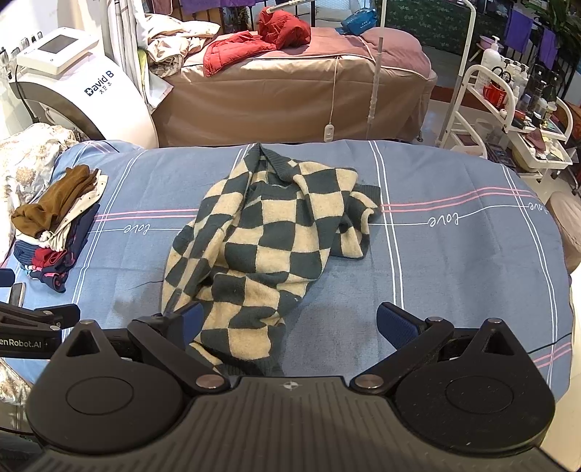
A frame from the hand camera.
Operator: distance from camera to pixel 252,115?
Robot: I'd say 45.8 inches.
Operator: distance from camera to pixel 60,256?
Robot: I'd say 16.3 inches.
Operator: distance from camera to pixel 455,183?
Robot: I'd say 18.8 inches.
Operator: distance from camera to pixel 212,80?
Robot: I'd say 40.1 inches.
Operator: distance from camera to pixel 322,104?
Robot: I'd say 43.4 inches.
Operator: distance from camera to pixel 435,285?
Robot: I'd say 15.7 inches.
